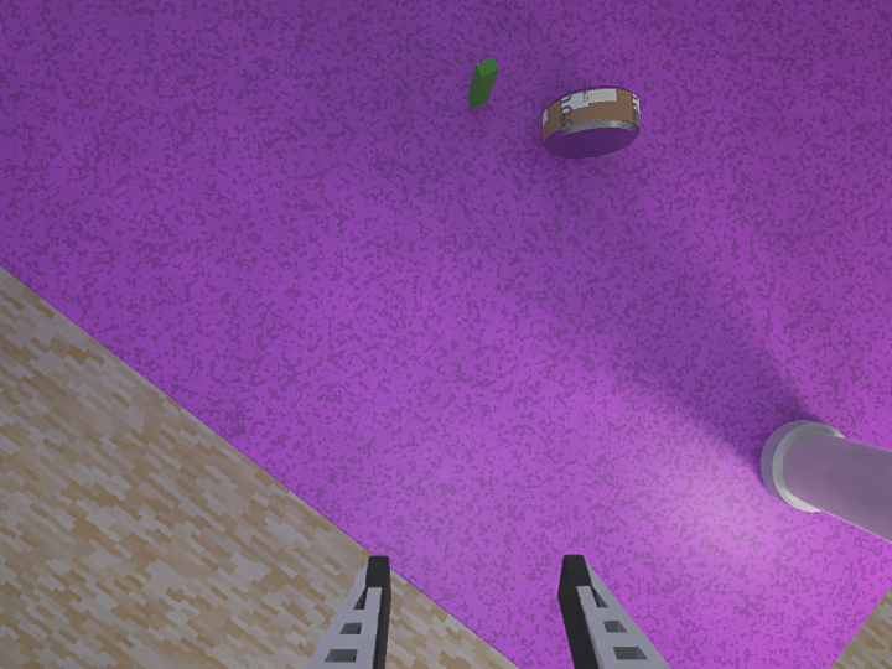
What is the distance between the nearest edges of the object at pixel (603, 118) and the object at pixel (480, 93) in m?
approximately 0.052 m
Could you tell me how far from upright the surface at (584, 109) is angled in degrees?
approximately 63 deg
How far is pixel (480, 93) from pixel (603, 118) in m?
approximately 0.118 m
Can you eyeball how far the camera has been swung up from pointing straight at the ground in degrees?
approximately 5 deg
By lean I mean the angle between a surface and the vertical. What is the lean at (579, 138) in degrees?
approximately 0 deg
